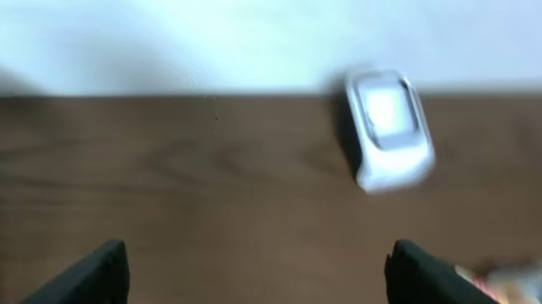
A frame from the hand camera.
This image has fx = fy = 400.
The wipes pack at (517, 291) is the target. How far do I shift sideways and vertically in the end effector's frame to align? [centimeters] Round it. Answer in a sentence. Go 27 cm right and 26 cm down.
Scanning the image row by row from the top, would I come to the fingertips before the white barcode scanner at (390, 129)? No.
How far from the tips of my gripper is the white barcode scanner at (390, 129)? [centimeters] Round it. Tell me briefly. 41 cm.
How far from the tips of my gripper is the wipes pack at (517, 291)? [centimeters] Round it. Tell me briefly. 43 cm.
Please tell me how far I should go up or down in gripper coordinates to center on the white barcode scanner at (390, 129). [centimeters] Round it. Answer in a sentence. Shift 14 cm down.
